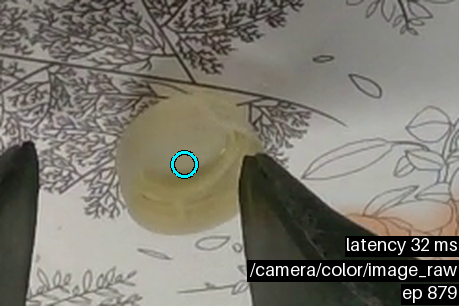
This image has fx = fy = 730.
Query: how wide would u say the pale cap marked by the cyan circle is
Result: 3.4 centimetres
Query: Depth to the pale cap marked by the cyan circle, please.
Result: 15.7 centimetres
